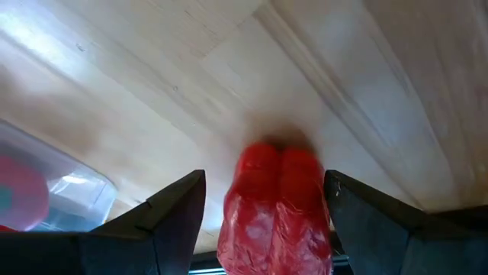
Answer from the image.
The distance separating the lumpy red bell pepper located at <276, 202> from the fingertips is 0.01 metres.
